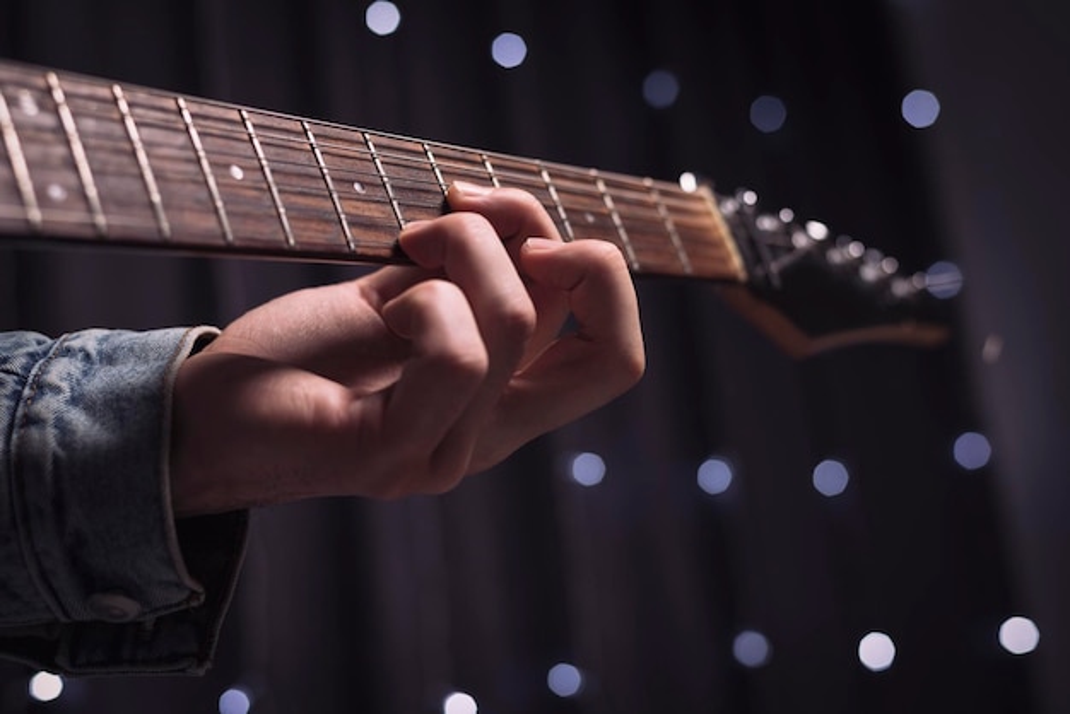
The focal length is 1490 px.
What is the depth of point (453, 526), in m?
0.881
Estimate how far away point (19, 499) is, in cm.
42.6
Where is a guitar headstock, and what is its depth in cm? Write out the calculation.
Position in the image: (824, 286)
Edge pixels: (722, 214), (946, 337)
Size in the image = sqrt((946 - 722)**2 + (337 - 214)**2) = 256 px
Actual size ~ 12.0 cm
Distance = focal length * actual size / size in the image = 1490 * 12.0 / 256 = 69.8 cm
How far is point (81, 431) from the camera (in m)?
0.434
